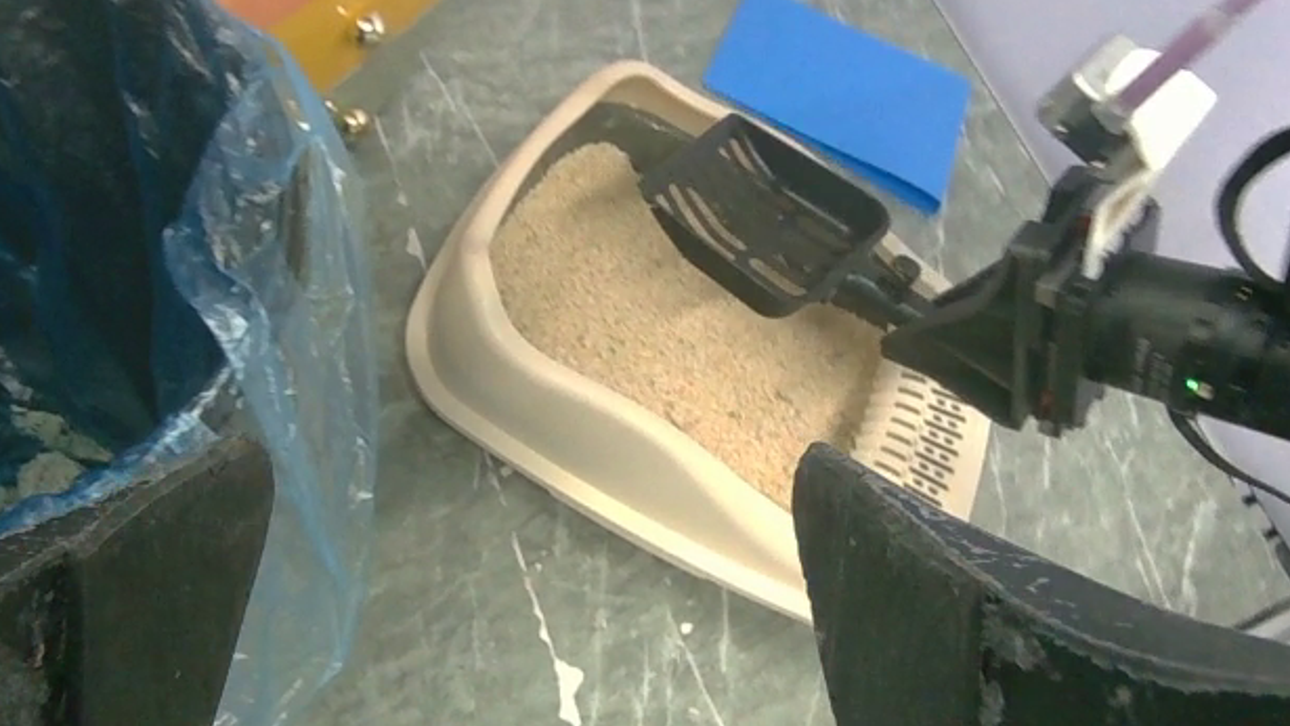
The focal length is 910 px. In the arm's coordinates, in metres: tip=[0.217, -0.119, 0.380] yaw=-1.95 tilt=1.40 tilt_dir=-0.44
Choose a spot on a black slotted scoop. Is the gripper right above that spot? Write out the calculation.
Black slotted scoop: at (768, 219)
Where the gripper would land: (328, 710)
Offset right in the picture ≈ 0.192 m
Offset up in the picture ≈ 0.243 m
Picture right, in the arm's axes = (cos(yaw), sin(yaw)) = (cos(-1.95), sin(-1.95)) = (-0.370, -0.929)
Picture up, in the arm's axes = (-sin(yaw), cos(yaw)) = (0.929, -0.370)
Move = offset right × picture right + offset up × picture up = 0.192 × (-0.370, -0.929) + 0.243 × (0.929, -0.370) = (0.155, -0.268) m
New position = tip + move = (0.217, -0.119) + (0.155, -0.268) = (0.372, -0.387) m
Length of the move = √(0.155² + (-0.268)²) = 0.310 m
Lined up (within 0.02 m)? 0.310 ≥ 0.02, so no
